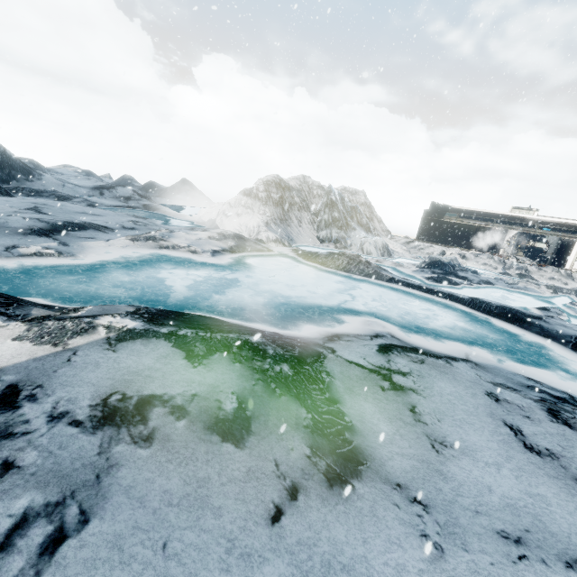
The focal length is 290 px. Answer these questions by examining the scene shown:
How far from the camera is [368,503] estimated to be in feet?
10.0

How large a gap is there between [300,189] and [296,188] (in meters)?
0.67

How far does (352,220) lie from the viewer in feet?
92.4

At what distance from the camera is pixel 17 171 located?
29875 mm

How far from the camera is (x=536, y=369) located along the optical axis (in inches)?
308

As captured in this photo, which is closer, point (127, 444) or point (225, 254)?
point (127, 444)

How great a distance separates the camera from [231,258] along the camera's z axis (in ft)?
47.8

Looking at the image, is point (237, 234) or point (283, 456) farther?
point (237, 234)

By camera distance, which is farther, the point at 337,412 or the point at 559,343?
the point at 559,343

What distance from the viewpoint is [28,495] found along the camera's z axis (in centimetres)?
236

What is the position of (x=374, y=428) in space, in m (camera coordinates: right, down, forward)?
(1.31, 2.13, 4.38)

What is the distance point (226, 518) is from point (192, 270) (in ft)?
34.5

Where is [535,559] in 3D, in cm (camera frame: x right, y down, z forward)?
(241, 264, 281)

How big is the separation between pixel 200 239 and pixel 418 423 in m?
14.3

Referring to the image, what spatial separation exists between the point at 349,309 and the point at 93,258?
32.0ft

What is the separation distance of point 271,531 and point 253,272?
11122mm

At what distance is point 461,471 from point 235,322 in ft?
17.7

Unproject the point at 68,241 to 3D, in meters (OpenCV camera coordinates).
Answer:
(-9.14, -1.96, 11.96)

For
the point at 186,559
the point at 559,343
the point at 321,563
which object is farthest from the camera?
the point at 559,343

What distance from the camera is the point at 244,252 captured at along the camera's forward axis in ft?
53.0

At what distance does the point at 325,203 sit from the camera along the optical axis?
27812 millimetres

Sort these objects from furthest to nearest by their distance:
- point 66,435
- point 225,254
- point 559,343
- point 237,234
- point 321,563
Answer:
point 237,234, point 225,254, point 559,343, point 66,435, point 321,563

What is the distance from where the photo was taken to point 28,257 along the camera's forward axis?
964 centimetres
